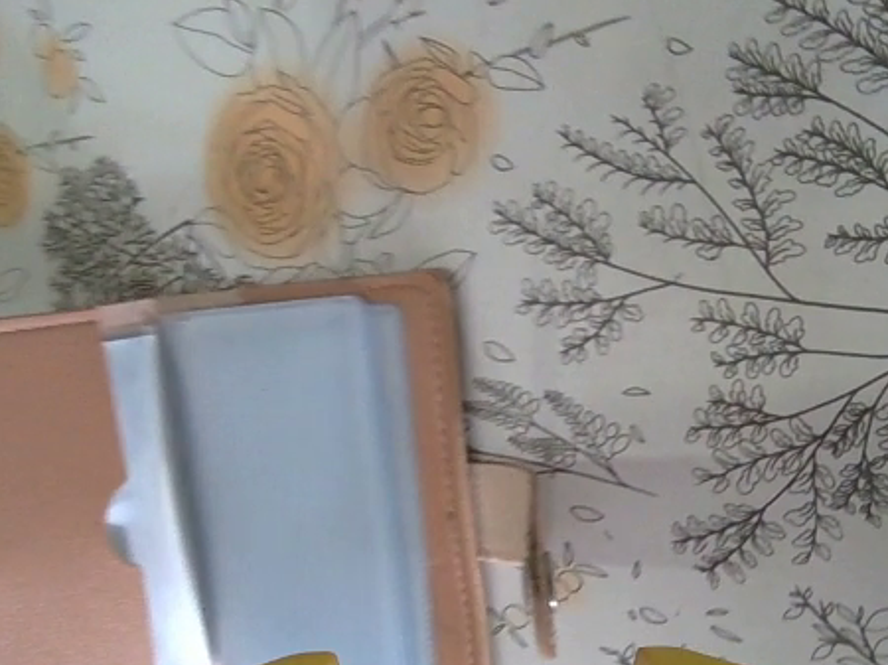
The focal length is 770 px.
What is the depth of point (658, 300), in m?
0.139
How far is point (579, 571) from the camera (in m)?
0.158
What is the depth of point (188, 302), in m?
0.188
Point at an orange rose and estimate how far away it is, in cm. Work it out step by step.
Pixel: (273, 162)
Edge pixels: (273, 81), (273, 257)
Size in the image = 257 − 81 = 176 px
Physical size ≈ 3.9 cm
Depth = focal length × physical size / size in the image = 770 × 3.9 / 176 = 17.1 cm
